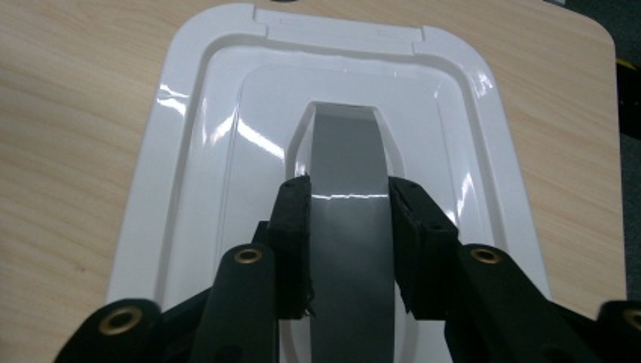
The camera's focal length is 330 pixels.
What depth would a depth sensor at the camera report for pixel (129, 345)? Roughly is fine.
5 centimetres.
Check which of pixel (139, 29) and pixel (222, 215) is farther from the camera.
Pixel (139, 29).
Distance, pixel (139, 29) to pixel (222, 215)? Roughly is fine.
14 centimetres.
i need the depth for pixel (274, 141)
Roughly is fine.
16 centimetres.
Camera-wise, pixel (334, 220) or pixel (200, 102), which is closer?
Pixel (334, 220).
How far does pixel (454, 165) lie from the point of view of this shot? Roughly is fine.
18 centimetres.
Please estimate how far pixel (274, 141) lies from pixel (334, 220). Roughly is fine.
8 centimetres.
